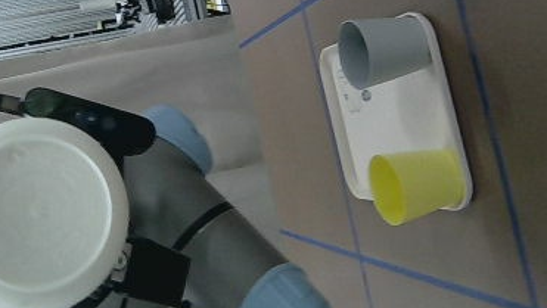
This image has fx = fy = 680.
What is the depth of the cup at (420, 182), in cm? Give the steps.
Real span ≈ 9.4 cm
Edges: (373, 193), (461, 173)
Span in the image = √((461 − 373)² + (193 − 173)²) = 90 px
Distance = focal length × real span / span in the image = 680 × 9.4 / 90 = 71.0 cm
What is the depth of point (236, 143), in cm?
202.7
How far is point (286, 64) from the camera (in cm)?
119.5
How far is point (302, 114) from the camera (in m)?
1.17
